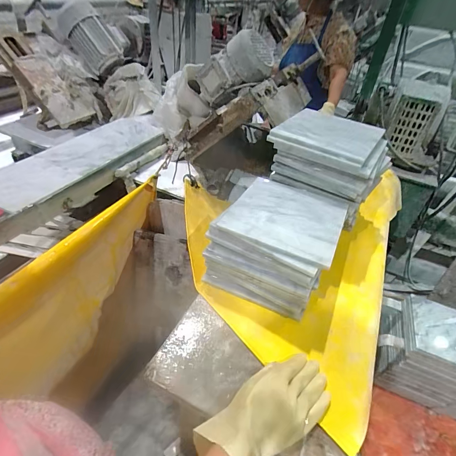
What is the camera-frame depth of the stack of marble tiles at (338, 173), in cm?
68.6
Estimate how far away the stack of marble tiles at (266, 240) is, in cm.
60.3
